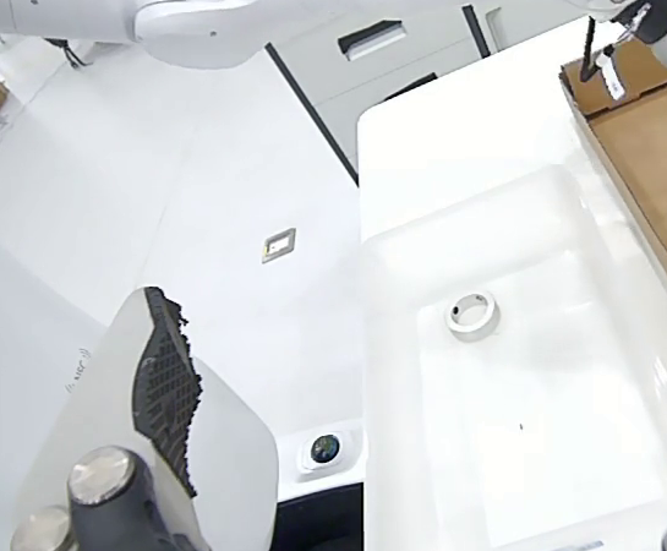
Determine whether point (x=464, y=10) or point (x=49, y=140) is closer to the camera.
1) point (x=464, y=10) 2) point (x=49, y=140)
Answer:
1
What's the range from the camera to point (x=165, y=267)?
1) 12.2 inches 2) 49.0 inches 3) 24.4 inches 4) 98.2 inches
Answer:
4
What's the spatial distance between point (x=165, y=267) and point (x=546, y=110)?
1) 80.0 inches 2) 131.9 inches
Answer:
1
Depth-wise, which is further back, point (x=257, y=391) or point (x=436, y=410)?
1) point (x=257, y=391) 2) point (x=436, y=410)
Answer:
1
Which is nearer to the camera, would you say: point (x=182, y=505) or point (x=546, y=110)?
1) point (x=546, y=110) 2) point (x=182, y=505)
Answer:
2
